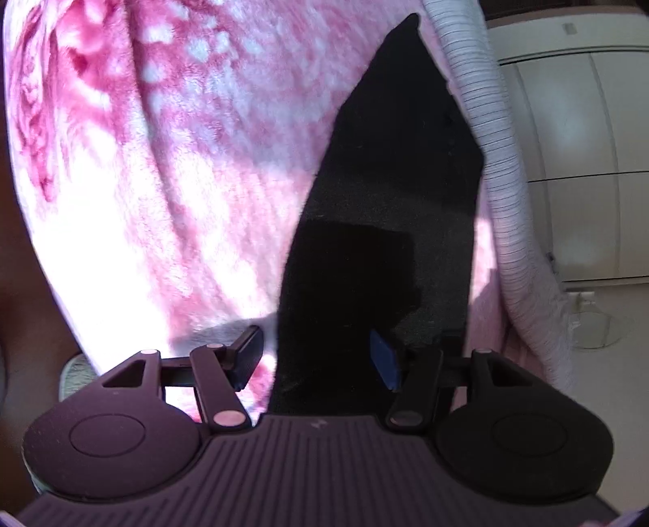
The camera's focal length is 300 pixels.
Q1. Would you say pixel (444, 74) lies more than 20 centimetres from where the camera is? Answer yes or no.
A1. Yes

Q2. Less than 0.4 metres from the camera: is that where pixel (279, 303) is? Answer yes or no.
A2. Yes

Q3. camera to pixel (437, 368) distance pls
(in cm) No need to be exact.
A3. The camera is 8 centimetres from pixel (437, 368).

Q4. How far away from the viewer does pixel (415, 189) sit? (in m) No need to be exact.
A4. It's 0.30 metres away.

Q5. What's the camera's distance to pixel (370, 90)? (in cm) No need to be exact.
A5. About 26 centimetres from the camera.

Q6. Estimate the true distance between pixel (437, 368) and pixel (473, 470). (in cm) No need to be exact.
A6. Straight line: 4 centimetres.

